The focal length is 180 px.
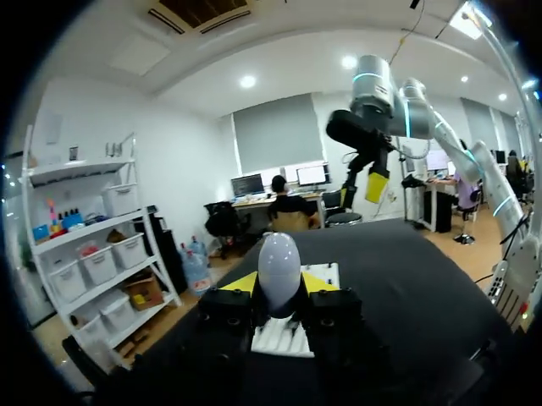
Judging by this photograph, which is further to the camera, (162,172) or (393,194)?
(393,194)

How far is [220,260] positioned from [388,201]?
2880 millimetres

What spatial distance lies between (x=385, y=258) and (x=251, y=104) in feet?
10.548

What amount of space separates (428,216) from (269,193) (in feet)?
8.331

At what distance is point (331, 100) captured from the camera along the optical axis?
2.598 m

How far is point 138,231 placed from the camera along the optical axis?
4.584ft

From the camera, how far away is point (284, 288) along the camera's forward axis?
0.274 ft

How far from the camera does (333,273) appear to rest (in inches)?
16.50

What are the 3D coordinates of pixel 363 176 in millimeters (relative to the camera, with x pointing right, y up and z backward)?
(1419, 506, -2738)

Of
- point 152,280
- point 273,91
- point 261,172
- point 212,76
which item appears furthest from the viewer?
point 261,172

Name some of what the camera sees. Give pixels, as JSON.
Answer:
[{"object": "case", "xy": [279, 267]}]

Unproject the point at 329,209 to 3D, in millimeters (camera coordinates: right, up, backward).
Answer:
(512, -30, -1762)

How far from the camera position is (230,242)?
2.353m

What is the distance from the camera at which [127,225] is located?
1340 mm

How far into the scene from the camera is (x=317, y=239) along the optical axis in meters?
0.691

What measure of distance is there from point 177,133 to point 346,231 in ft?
8.392

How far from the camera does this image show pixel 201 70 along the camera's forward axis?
1.508m

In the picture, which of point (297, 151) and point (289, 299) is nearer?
point (289, 299)
